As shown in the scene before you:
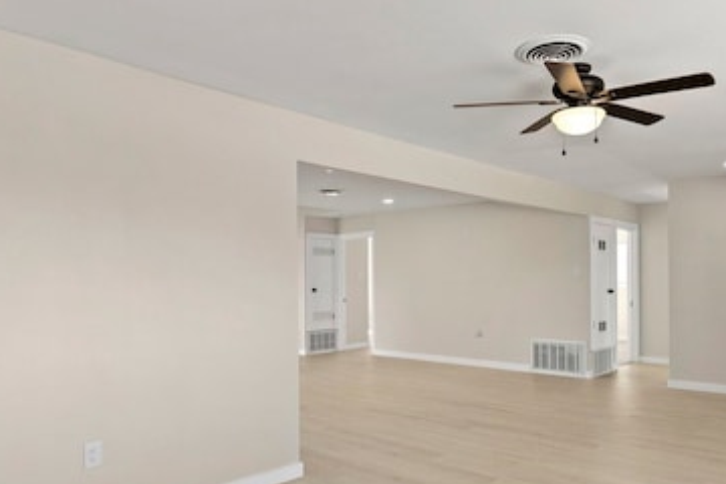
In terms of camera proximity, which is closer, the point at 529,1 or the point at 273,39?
the point at 529,1

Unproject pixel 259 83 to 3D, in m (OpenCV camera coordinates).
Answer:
(-0.56, -0.88, 3.50)

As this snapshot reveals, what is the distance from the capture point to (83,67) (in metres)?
3.16

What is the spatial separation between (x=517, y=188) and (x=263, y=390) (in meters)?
3.50

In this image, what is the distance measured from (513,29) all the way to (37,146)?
225 centimetres

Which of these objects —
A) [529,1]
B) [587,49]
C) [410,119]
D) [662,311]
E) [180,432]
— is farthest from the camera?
[662,311]

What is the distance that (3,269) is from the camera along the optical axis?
289cm

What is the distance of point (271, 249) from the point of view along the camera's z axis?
12.9ft

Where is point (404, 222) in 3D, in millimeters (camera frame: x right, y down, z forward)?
(686, -290, 9440)

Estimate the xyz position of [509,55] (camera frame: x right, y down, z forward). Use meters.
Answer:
(0.72, -0.90, 2.90)

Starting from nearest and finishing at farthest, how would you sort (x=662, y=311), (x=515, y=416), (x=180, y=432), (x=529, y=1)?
(x=529, y=1) → (x=180, y=432) → (x=515, y=416) → (x=662, y=311)

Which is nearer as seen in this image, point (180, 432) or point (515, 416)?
point (180, 432)

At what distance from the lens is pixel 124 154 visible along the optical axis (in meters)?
3.29

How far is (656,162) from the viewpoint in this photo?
18.3 feet

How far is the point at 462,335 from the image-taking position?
28.3 ft

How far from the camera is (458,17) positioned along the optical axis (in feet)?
8.25

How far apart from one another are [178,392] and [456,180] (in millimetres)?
3004

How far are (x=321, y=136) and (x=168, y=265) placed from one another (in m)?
1.40

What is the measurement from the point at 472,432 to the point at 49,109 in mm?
3782

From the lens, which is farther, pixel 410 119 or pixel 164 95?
pixel 410 119

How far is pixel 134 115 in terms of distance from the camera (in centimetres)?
333

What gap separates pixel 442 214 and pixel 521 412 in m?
3.93

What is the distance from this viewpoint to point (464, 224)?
8679 mm
